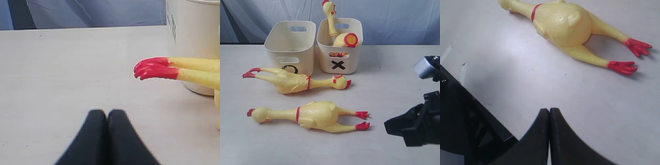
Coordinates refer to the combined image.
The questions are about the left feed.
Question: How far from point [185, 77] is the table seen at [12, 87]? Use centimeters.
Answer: About 29.0cm.

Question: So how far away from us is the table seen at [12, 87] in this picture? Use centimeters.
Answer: About 52.7cm.

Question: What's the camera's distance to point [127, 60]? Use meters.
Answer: About 0.580m.

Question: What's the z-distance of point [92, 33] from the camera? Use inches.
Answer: About 26.9in.

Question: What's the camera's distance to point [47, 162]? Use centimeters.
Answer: About 39.3cm.

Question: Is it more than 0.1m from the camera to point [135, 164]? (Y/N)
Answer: N.

